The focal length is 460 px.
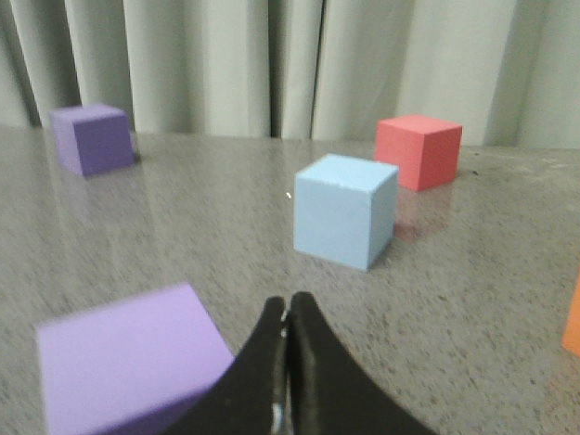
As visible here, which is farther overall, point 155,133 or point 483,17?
point 155,133

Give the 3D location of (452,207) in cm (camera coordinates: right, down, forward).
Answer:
(15.1, -1.0, 42.7)

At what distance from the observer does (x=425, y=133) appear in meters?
0.440

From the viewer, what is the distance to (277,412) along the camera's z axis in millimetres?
72

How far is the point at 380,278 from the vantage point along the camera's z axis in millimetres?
319

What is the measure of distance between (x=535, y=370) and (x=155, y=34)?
0.582 metres

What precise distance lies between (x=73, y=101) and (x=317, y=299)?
1.854 feet

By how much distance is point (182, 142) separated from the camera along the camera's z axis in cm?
61.2

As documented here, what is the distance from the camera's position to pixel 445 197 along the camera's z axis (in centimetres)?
44.8

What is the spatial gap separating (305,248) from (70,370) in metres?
0.211

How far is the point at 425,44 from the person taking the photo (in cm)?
57.9

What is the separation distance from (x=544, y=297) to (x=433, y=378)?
0.116 meters

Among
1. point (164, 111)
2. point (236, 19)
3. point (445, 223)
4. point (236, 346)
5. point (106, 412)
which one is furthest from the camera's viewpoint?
point (164, 111)

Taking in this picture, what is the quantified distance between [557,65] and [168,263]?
53.2cm

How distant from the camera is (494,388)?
0.231m

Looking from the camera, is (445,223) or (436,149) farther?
(436,149)

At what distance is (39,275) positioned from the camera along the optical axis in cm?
32.0

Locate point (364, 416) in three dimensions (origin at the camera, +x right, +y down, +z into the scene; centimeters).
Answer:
(1.1, 2.8, 6.7)

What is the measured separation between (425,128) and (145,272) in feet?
0.978

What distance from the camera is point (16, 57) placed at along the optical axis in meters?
0.650

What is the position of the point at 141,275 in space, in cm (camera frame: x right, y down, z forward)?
(-10.3, 4.0, 31.9)

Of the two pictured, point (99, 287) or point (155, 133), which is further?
point (155, 133)

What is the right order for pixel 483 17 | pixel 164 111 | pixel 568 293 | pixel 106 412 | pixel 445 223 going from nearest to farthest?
pixel 106 412 < pixel 568 293 < pixel 445 223 < pixel 483 17 < pixel 164 111
